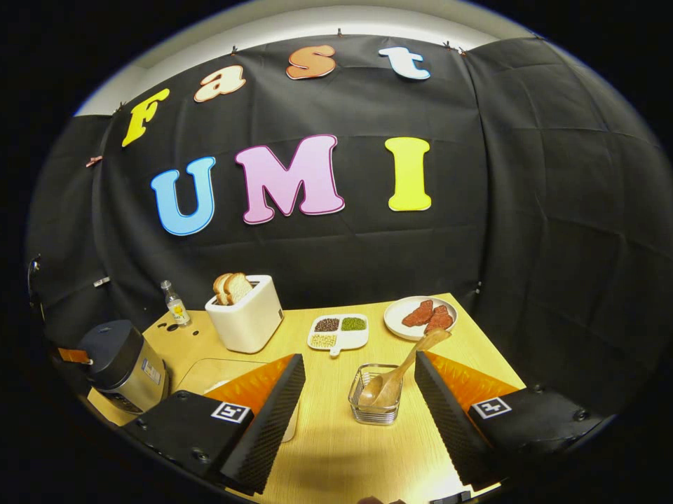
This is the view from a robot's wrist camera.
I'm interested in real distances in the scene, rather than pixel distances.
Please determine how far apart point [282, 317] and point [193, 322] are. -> 38.7cm
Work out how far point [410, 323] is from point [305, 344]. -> 28.5cm
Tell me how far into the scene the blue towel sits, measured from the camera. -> I don't see the blue towel anywhere in the frame.
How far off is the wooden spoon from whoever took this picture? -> 27.7cm
